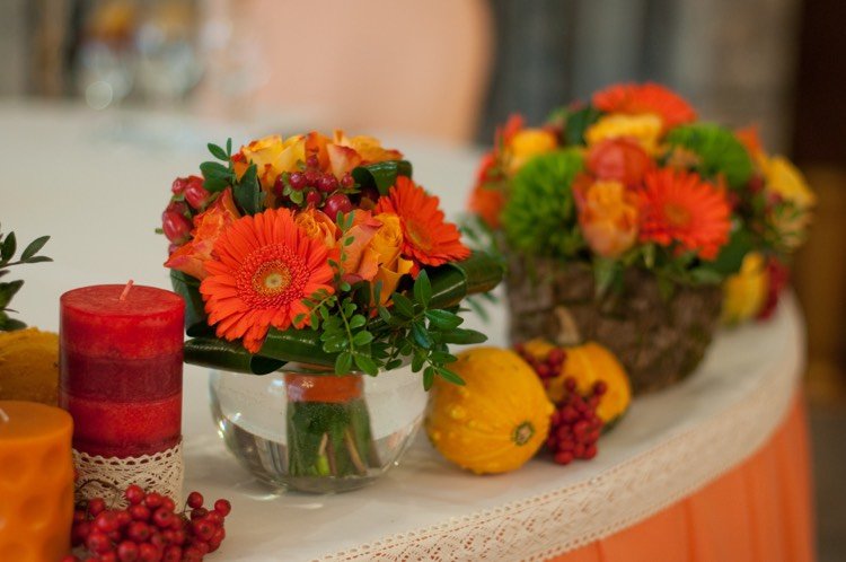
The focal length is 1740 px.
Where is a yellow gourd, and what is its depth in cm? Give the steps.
Position in the image: (488, 412)
Opposite edges: (460, 466), (519, 356)
Size in pixels = sqrt((519 - 460)**2 + (466 - 356)**2) = 125 px
Physical size ~ 8.3 cm
Depth = focal length * physical size / size in pixels = 1740 * 8.3 / 125 = 115.5 cm
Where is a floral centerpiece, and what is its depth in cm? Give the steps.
Position in the image: (322, 280)
Opposite edges: (227, 145), (379, 463)
Size in pixels = sqrt((379 - 227)**2 + (463 - 145)**2) = 352 px
Physical size ~ 21.3 cm
Depth = focal length * physical size / size in pixels = 1740 * 21.3 / 352 = 105.3 cm
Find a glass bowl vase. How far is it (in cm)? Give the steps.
Position in the image: (317, 424)
Opposite edges: (216, 422), (419, 424)
Size in pixels = sqrt((419 - 216)**2 + (424 - 422)**2) = 203 px
Physical size ~ 12.6 cm
Depth = focal length * physical size / size in pixels = 1740 * 12.6 / 203 = 108.0 cm
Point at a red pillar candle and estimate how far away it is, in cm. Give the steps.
Position in the image: (122, 368)
Opposite edges: (117, 284), (126, 456)
Size in pixels = sqrt((126 - 117)**2 + (456 - 284)**2) = 172 px
Physical size ~ 9.8 cm
Depth = focal length * physical size / size in pixels = 1740 * 9.8 / 172 = 99.1 cm
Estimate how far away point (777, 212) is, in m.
1.419
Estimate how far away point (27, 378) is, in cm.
106.1
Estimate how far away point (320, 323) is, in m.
1.036
